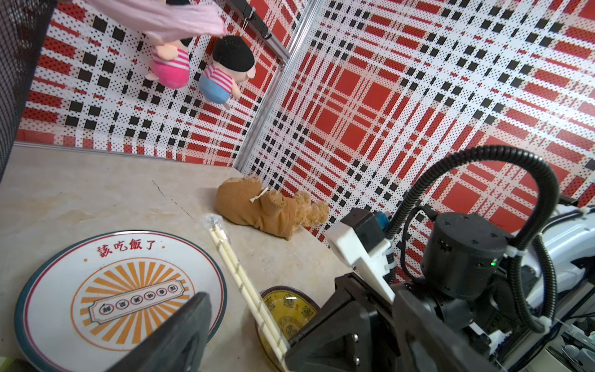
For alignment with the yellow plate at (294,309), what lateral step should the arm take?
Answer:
1.1 cm left
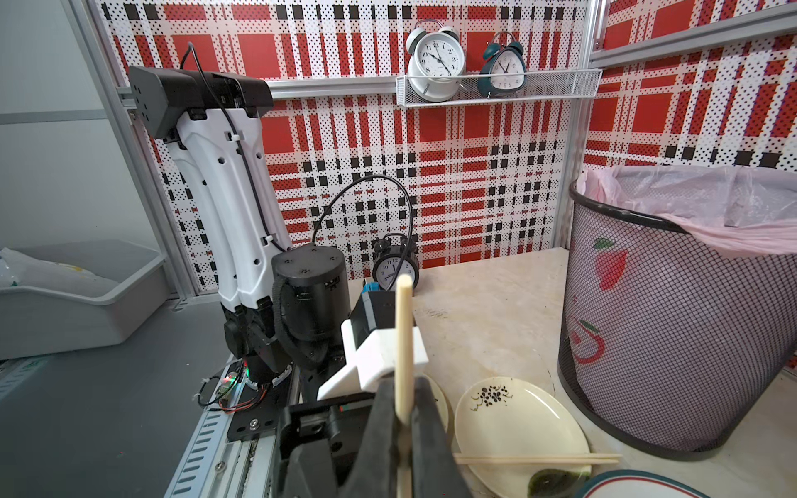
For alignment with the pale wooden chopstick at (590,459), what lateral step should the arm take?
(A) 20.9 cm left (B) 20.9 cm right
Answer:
B
